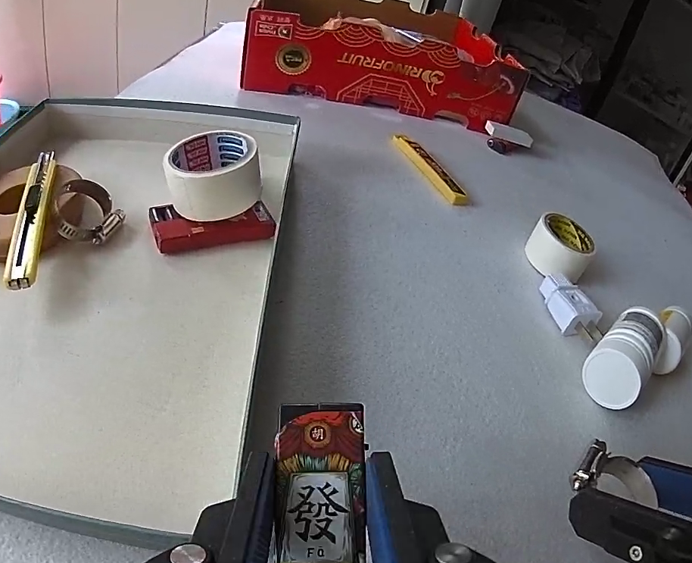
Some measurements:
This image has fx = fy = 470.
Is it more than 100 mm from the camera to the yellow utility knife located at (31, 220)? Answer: Yep.
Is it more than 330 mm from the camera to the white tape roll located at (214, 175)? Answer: Nope.
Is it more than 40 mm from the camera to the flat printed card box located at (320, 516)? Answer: Yep.
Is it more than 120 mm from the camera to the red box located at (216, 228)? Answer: Yep.
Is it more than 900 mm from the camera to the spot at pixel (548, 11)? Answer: Yep.
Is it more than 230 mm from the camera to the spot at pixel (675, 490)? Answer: Nope.
